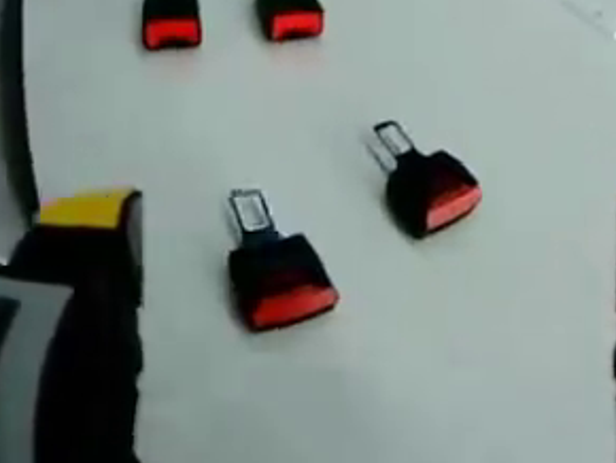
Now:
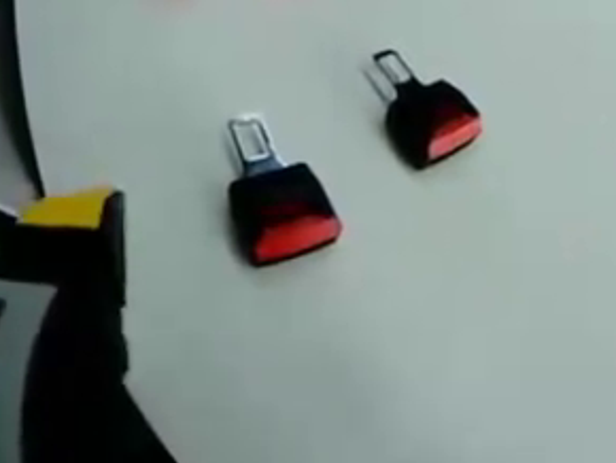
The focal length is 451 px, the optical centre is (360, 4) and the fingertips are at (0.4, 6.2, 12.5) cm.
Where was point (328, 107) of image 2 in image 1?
[328, 179]
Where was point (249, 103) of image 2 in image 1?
[250, 174]
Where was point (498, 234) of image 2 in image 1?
[496, 300]
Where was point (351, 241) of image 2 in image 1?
[348, 309]
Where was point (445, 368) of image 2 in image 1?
[442, 430]
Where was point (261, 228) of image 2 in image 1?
[259, 295]
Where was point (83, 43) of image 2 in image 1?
[90, 113]
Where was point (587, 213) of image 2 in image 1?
[583, 270]
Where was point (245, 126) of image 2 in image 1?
[246, 197]
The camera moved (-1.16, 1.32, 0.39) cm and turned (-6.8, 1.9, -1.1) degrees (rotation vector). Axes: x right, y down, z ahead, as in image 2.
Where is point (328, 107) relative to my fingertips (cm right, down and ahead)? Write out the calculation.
Match in image 1: (328, 179)
Lens distortion: too large to triangulate
Depth ≈ 29.1 cm
Right of the camera ≈ -2.1 cm
Down from the camera ≈ 6.8 cm
From the fingertips = (right, down, depth) − fingertips = (-2.1, 6.8, 29.1) − (0.4, 6.2, 12.5) = (-2.5, 0.6, 16.6) cm
Would closing now pinch that exact spot? no
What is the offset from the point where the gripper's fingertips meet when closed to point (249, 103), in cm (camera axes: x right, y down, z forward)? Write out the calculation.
Match in image 1: (250, 174)
Lens distortion: too large to triangulate
Depth ≈ 27.8 cm
Right of the camera ≈ -7.1 cm
Down from the camera ≈ 6.3 cm
From the fingertips = (right, down, depth) − fingertips = (-7.1, 6.3, 27.8) − (0.4, 6.2, 12.5) = (-7.5, 0.1, 15.3) cm
Would closing now pinch that exact spot? no
